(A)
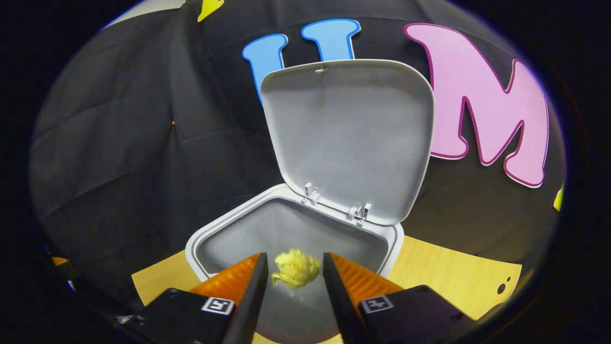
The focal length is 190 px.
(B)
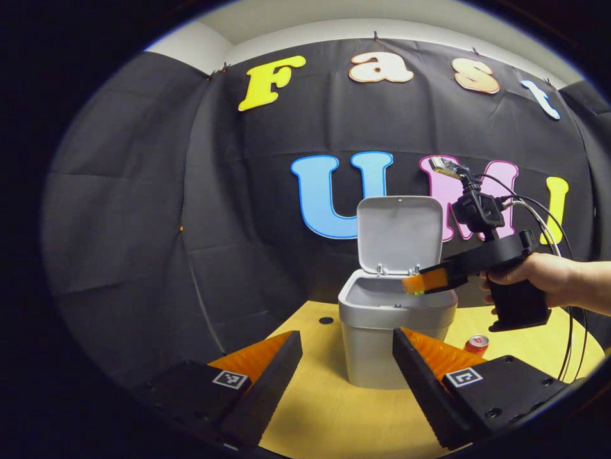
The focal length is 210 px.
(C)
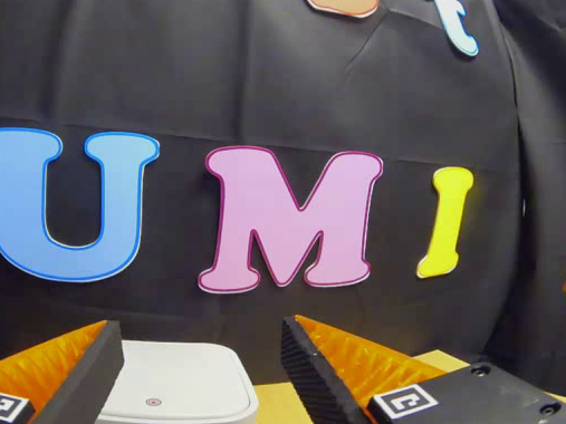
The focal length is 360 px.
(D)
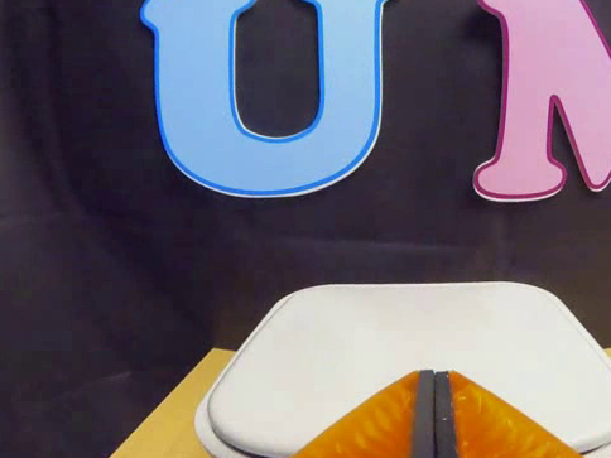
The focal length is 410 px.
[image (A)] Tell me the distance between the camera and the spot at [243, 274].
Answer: Around 9.7 centimetres.
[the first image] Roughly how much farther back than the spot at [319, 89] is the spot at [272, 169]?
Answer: About 42.0 centimetres further away.
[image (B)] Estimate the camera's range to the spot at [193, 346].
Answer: 66.0 centimetres, roughly.
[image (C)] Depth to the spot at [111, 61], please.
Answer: 51.8 centimetres or so.
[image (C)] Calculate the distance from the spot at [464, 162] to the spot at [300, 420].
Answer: Just about 75.0 centimetres.
